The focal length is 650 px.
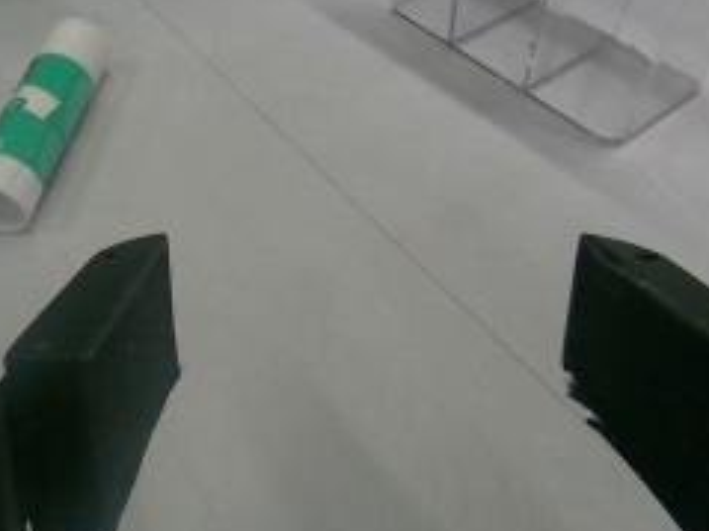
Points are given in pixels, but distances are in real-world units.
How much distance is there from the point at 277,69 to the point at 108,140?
77 mm

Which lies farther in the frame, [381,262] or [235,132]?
[235,132]

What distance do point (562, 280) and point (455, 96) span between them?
9.3 centimetres

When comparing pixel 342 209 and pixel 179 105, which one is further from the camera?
pixel 179 105

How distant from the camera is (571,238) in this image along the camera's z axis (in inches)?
8.42

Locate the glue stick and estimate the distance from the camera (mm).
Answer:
(28,123), 215 mm

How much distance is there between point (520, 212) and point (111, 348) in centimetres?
17.3

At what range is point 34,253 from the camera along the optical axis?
0.211m

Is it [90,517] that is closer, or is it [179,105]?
[90,517]

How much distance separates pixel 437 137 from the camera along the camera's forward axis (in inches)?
9.60

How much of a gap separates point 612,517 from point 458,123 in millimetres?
146

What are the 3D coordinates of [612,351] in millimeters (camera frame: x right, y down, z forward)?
(35, 12, 91)

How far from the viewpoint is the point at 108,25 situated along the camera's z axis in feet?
0.965

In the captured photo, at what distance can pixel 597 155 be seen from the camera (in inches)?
9.33

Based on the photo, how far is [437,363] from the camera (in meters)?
0.187

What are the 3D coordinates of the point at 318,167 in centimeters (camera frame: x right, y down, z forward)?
(-1.3, -3.6, 23.6)

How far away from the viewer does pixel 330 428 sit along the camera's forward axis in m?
0.175

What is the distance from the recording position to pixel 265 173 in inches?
9.20
